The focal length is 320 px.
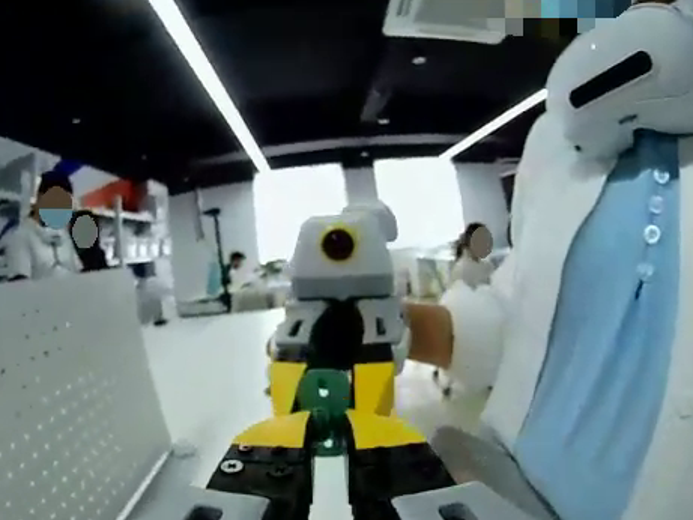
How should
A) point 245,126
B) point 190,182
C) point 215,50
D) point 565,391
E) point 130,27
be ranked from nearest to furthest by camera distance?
point 565,391
point 130,27
point 215,50
point 245,126
point 190,182

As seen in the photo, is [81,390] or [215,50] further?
[215,50]

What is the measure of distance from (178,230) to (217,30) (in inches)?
148.50

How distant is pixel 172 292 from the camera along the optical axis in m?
4.230

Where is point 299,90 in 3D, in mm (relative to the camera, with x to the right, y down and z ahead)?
(-484, -1860, 3133)

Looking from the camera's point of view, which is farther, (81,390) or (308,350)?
(81,390)

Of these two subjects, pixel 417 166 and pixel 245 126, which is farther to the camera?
pixel 417 166

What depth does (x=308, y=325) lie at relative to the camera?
0.210 meters

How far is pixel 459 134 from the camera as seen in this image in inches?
182.57

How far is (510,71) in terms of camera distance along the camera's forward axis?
9.063 feet

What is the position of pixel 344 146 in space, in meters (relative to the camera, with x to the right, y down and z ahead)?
(-0.007, -1.868, 5.037)

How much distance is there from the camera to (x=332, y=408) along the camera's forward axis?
118 mm

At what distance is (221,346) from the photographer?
1.219 metres

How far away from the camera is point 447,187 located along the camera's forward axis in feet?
18.174

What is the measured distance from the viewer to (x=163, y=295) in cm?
394.6

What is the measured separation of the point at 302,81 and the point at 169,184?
313.1 cm

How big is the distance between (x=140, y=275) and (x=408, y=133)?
172.46 inches

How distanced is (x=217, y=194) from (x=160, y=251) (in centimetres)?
159.2

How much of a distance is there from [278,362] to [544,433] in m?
0.198

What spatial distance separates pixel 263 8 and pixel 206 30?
497mm

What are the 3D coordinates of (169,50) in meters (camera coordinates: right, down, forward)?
(-1.416, -1.741, 1.900)

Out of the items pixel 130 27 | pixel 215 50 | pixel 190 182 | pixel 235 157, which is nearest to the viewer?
pixel 130 27

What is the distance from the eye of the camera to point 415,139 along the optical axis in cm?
469.9
